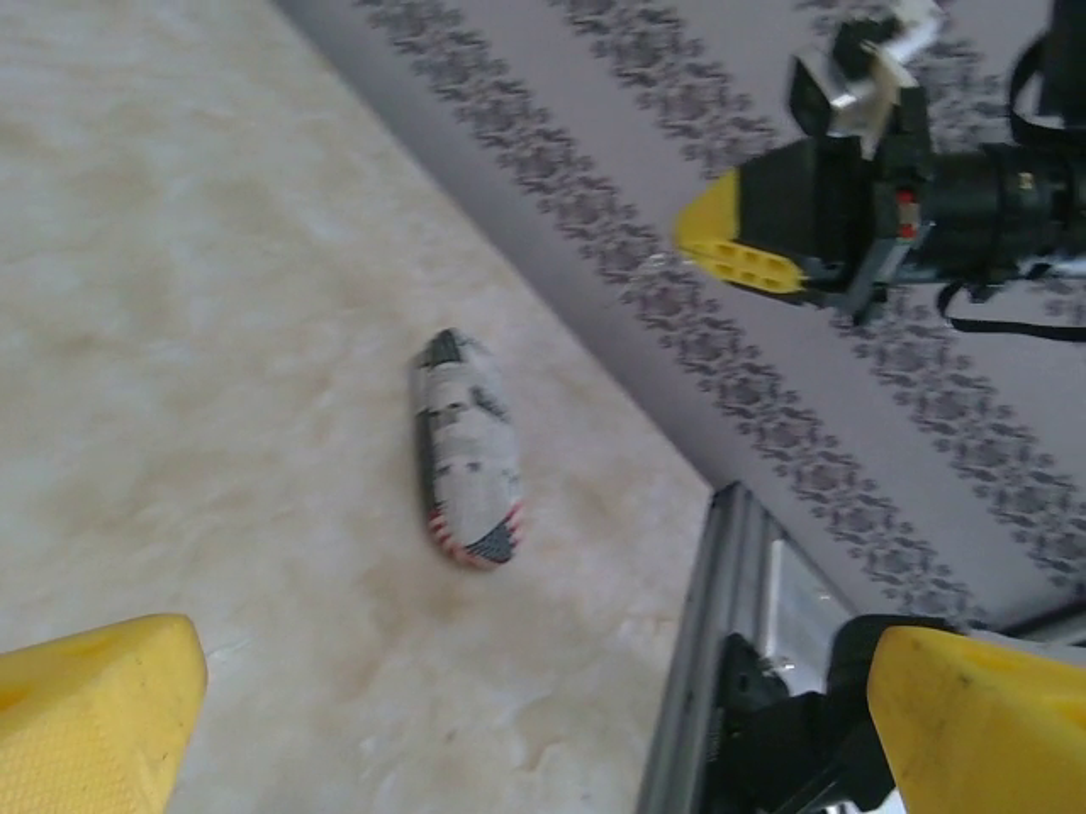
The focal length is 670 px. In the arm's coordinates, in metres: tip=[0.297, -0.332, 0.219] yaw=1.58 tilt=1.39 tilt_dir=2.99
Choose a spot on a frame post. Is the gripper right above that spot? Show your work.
Frame post: at (705, 680)
Where the gripper would land: below the image
Gap right in the image ≈ 0.322 m
Gap up in the image ≈ 0.187 m
Image right, in the arm's axes = (cos(yaw), sin(yaw)) = (cos(1.58), sin(1.58)) = (-0.009, 1.000)
Image up, in the arm's axes = (-sin(yaw), cos(yaw)) = (-1.000, -0.009)
Move = gap right × image right + gap up × image up = 0.322 × (-0.009, 1.000) + 0.187 × (-1.000, -0.009) = (-0.190, 0.320) m
Target = tip + move = (0.297, -0.332) + (-0.190, 0.320) = (0.107, -0.012) m
Distance to move = √((-0.190)² + 0.320²) = 0.372 m
Lined up (within 0.02 m)? 0.372 ≥ 0.02, so no
